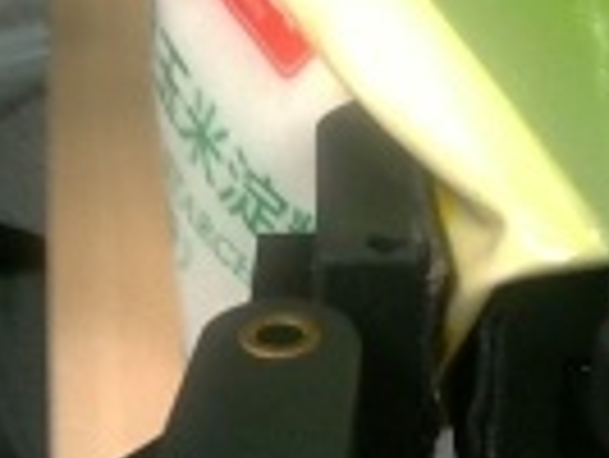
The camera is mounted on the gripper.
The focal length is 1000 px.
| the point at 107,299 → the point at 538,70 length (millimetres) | 306 |
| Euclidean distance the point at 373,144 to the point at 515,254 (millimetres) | 21 |
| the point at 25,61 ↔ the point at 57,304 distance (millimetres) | 1220 |
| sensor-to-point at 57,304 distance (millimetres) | 383 |
